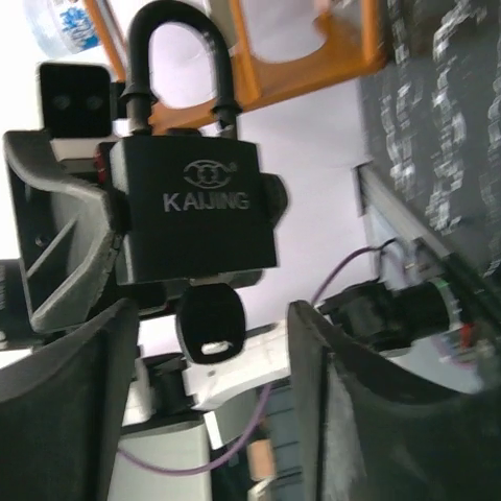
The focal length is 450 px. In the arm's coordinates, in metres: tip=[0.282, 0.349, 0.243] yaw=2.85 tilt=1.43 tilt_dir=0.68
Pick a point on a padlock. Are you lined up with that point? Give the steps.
Padlock: at (199, 206)
Where the gripper would land if lowered vertically: (211, 308)
Error right in the image ≈ -0.033 m
Error up in the image ≈ -0.010 m, after correcting for the viewing angle (in raw pixels, the point is above the landing spot)
Image right, in the arm's axes = (cos(yaw), sin(yaw)) = (cos(2.85), sin(2.85)) = (-0.958, 0.287)
Image up, in the arm's axes = (-sin(yaw), cos(yaw)) = (-0.287, -0.958)
Move = error right * image right + error up * image up = -0.033 * (-0.958, 0.287) + (-0.010) * (-0.287, -0.958) = (0.034, 0.000) m
Goal = tip + move = (0.282, 0.349) + (0.034, 0.000) = (0.316, 0.349) m
Distance to move = sqrt(0.034^2 + 0.000^2) = 0.034 m
Lined up (within 0.02 m)? 0.034 >= 0.02, so no
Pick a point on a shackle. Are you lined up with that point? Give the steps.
Shackle: at (227, 110)
Where the gripper would land if lowered vertically: (211, 308)
Error right in the image ≈ -0.062 m, after correcting for the viewing angle (in raw pixels, the point is right of the landing spot)
Error up in the image ≈ -0.038 m, after correcting for the viewing angle (in raw pixels, the point is above the landing spot)
Image right, in the arm's axes = (cos(yaw), sin(yaw)) = (cos(2.85), sin(2.85)) = (-0.958, 0.287)
Image up, in the arm's axes = (-sin(yaw), cos(yaw)) = (-0.287, -0.958)
Move = error right * image right + error up * image up = -0.062 * (-0.958, 0.287) + (-0.038) * (-0.287, -0.958) = (0.070, 0.019) m
Goal = tip + move = (0.282, 0.349) + (0.070, 0.019) = (0.352, 0.368) m
Distance to move = sqrt(0.070^2 + 0.019^2) = 0.073 m
Lined up (within 0.02 m)? 0.073 >= 0.02, so no
